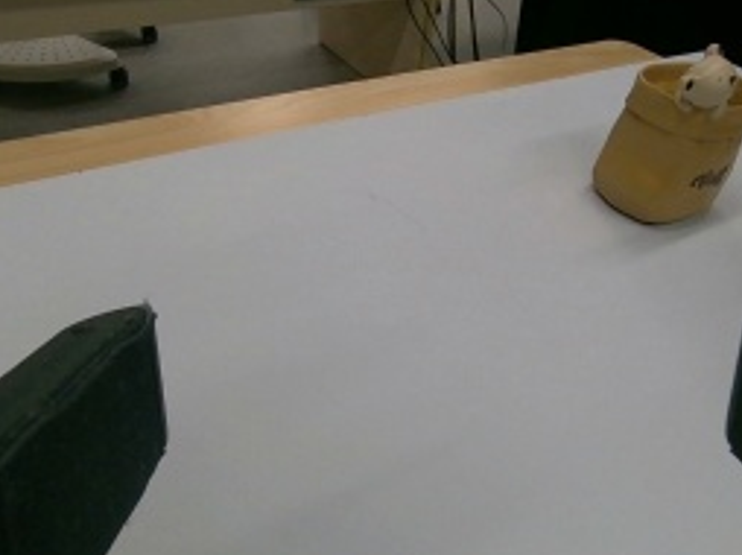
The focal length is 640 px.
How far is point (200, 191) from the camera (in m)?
0.382
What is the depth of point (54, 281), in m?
0.313
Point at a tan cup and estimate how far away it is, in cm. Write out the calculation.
Location: (664, 159)
Opposite edges: (621, 116), (731, 169)
Apparent size = √((731 − 621)² + (169 − 116)²) = 122 px
Physical size ≈ 7.4 cm
Distance = focal length × physical size ÷ apparent size = 640 × 7.4 ÷ 122 = 38.8 cm
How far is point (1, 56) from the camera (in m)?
1.642
